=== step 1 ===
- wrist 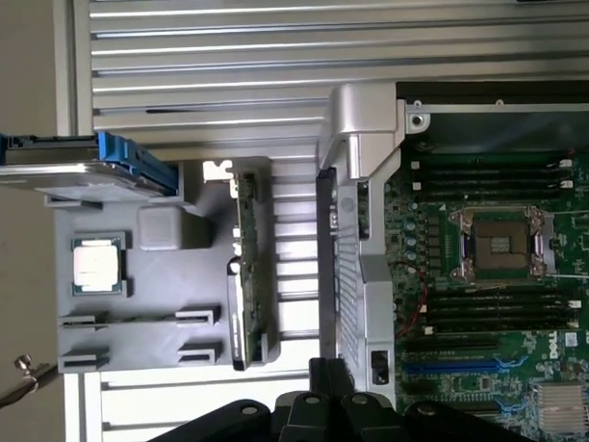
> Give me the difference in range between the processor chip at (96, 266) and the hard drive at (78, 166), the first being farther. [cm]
12.6 cm.
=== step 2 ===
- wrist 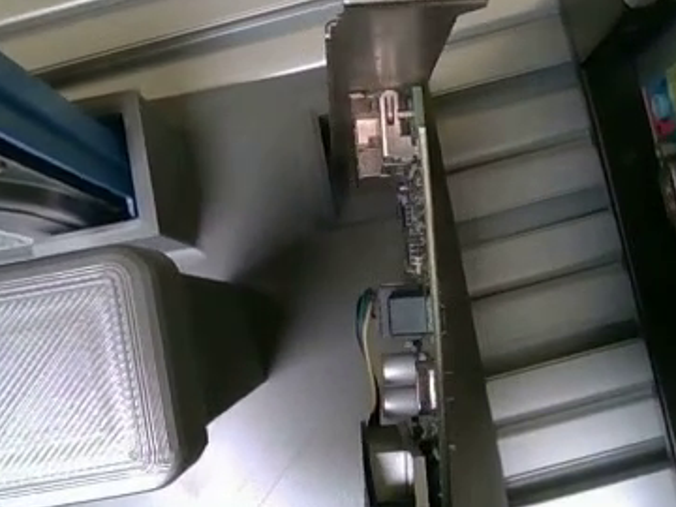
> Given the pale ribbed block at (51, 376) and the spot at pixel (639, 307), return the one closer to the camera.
The pale ribbed block at (51, 376).
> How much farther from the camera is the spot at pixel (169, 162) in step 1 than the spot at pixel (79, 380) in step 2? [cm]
26.0 cm.
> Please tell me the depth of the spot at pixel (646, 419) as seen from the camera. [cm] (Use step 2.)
22.0 cm.
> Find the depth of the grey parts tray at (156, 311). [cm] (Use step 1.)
37.3 cm.
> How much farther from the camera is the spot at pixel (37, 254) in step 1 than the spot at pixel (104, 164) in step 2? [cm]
107.6 cm.
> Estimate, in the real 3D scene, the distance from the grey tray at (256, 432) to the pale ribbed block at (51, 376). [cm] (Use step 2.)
14.6 cm.
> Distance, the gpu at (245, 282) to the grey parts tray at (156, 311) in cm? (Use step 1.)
12.6 cm.
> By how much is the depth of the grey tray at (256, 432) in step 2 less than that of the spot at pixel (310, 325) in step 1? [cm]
16.3 cm.
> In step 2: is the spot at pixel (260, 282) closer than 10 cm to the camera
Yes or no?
No.
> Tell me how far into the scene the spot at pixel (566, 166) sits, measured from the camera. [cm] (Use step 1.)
35.8 cm.
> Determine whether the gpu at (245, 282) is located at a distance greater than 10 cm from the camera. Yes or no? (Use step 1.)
Yes.
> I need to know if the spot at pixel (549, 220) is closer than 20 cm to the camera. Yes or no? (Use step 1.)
No.
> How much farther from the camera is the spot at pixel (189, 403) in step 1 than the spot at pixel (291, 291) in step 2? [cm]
15.6 cm.
